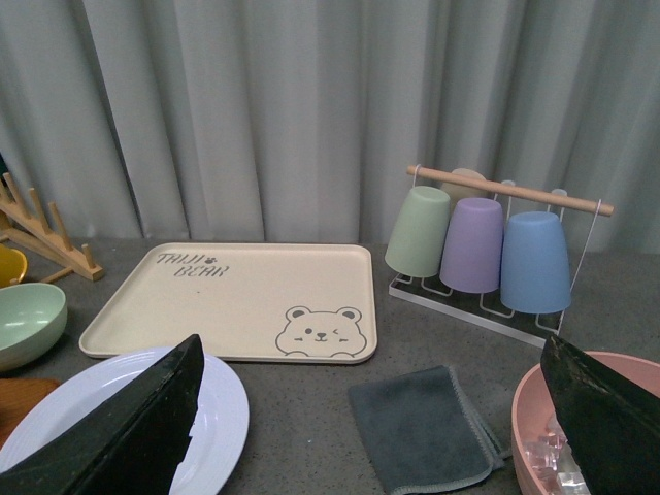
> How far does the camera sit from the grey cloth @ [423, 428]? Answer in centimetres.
About 40.6 cm.
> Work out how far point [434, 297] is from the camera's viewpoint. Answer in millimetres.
Somewhere near 595 mm.
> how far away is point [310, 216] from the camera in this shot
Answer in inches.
Roughly 28.7 in from the viewpoint.
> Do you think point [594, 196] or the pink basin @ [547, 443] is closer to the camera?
The pink basin @ [547, 443] is the nearer one.
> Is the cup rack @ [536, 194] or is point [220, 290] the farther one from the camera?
Point [220, 290].
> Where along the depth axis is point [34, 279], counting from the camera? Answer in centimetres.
Maybe 66.2 cm.
